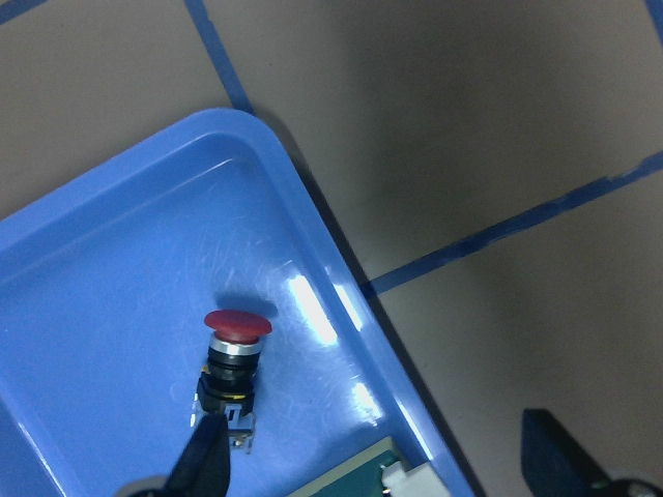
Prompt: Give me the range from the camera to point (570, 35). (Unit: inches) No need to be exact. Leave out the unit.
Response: 11

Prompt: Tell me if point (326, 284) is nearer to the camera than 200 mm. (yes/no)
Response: No

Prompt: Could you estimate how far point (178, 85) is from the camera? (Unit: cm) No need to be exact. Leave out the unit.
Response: 28

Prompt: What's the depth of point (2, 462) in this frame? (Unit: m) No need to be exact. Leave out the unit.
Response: 0.29

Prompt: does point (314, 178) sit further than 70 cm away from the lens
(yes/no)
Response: No

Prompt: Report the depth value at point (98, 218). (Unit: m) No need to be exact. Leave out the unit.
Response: 0.28

